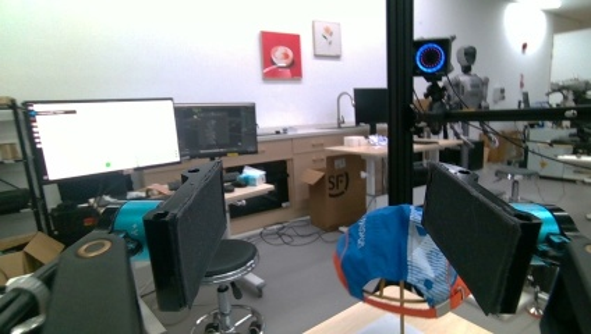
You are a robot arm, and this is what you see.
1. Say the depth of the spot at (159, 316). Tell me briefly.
About 1.61 m.
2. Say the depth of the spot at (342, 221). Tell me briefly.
About 2.65 m.
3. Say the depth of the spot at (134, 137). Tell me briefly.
About 1.52 m.
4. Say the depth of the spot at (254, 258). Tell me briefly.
About 1.19 m.
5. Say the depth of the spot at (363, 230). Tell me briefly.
About 0.38 m.
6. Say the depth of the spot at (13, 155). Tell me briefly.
About 2.21 m.
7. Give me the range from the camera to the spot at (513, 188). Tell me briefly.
2.70 m or so.
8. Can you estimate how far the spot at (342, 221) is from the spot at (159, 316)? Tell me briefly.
That's roughly 1.58 m.
